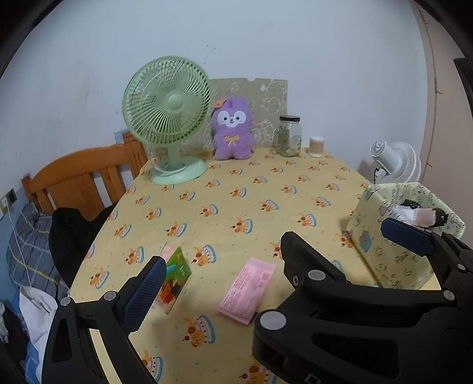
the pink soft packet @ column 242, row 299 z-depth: 0.191 metres.
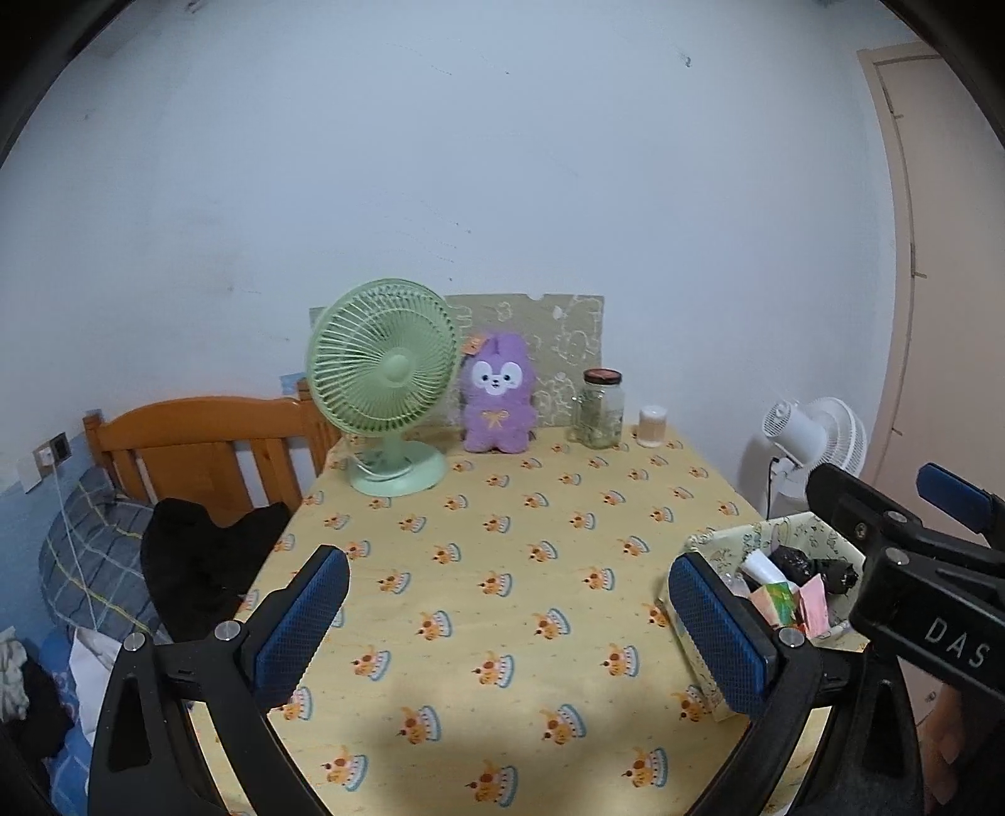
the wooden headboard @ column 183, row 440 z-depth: 0.721 metres.
